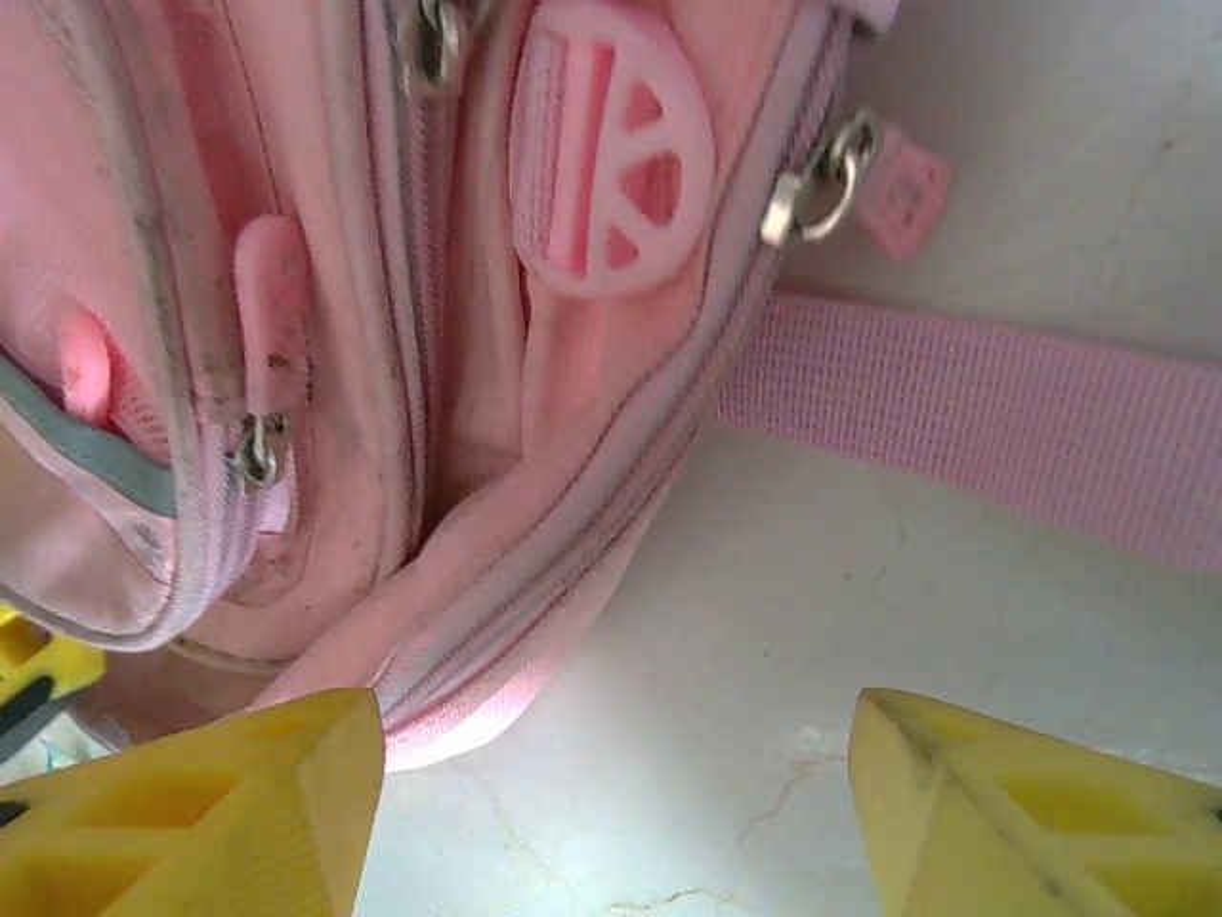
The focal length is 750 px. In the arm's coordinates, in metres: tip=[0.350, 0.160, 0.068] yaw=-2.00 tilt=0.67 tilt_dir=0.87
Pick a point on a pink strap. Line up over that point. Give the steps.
Pink strap: pixel (1089, 438)
Spot straight below the gripper: (801, 575)
Error right in the picture ≈ 0.040 m
Error up in the picture ≈ 0.033 m
Picture right, in the arm's axes = (cos(yaw), sin(yaw)) = (cos(-2.00), sin(-2.00)) = (-0.416, -0.909)
Picture up, in the arm's axes = (-sin(yaw), cos(yaw)) = (0.909, -0.416)
Move = error right × picture right + error up × picture up = 0.040 × (-0.416, -0.909) + 0.033 × (0.909, -0.416) = (0.013, -0.050) m
Target = tip + move = (0.350, 0.160) + (0.013, -0.050) = (0.363, 0.110) m
Distance to move = √(0.013² + (-0.050)²) = 0.052 m
Already lined up (within 0.02 m)? 0.052 ≥ 0.02, so no
